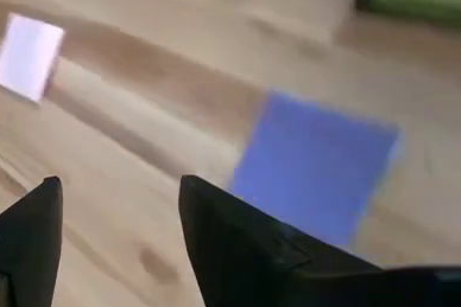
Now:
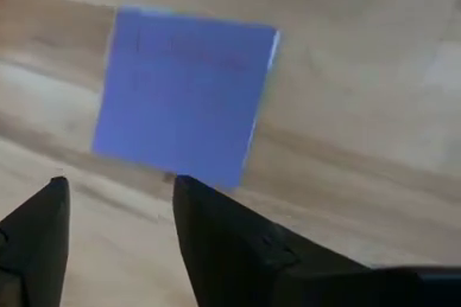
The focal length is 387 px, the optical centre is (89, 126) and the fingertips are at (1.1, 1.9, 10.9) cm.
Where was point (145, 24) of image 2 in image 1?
[290, 106]
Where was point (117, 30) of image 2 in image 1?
[265, 106]
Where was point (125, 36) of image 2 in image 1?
[271, 112]
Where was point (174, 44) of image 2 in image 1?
[310, 126]
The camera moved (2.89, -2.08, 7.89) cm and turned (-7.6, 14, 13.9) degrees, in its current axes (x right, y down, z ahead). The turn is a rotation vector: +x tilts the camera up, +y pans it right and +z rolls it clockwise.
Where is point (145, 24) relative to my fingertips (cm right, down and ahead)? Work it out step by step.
In image 1: (290, 106)
Lens distortion: small
Corrected for the turn = (290, 106) rotated by (7.6, -14, -13.9) degrees = (170, 24)
Disparity in x = 170 − 145 = 25 px
Pixels from centre = 170 − 89 = 81 px
Depth = (focal length × move right − pixels from centre × move ahead) ÷ disparity = (387 × 2.89 − 81 × 7.89) ÷ 25 = (1118.43 − 639.09) ÷ 25 = 479.34 ÷ 25 = 19.2 cm
Right of the camera = (x − centre x) × depth ÷ focal length = (145 − 89) × 19.2 ÷ 387 = 2.8 cm
Down from the camera = (y − centre y) × depth ÷ focal length = (24 − 126) × 19.2 ÷ 387 = -5.1 cm
Offset = (right, down, depth) − fingertips = (2.8, -5.1, 19.2) − (1.1, 1.9, 10.9) = (1.7, -7.0, 8.3) cm
Between the fingers? no
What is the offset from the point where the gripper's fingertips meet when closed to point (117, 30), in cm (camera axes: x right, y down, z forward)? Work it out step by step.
In image 1: (265, 106)
Lens distortion: small, but the point shifts too little to triangulate reliably
Depth by eye ≈ 20.1 cm
Right of the camera = (x − centre x) × depth ÷ focal length = (117 − 89) × 20.1 ÷ 387 = 1.5 cm
Down from the camera = (y − centre y) × depth ÷ focal length = (30 − 126) × 20.1 ÷ 387 = -5.0 cm
Offset = (right, down, depth) − fingertips = (1.5, -5.0, 20.1) − (1.1, 1.9, 10.9) = (0.4, -6.9, 9.2) cm
Between the fingers? no
